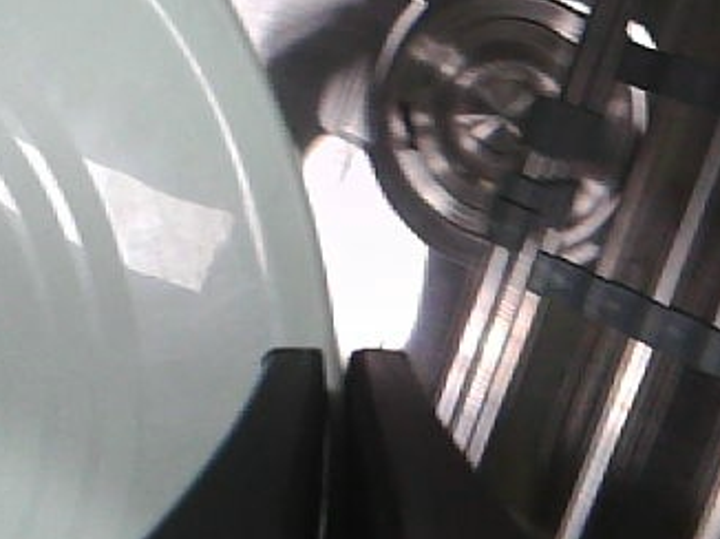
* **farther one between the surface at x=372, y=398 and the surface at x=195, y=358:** surface at x=195, y=358
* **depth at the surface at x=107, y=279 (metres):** 0.15
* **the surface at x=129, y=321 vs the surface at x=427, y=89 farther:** surface at x=427, y=89
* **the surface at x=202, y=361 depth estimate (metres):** 0.15
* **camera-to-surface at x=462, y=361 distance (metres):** 0.34
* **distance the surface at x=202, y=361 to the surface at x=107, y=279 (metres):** 0.02
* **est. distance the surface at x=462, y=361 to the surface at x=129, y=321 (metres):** 0.20
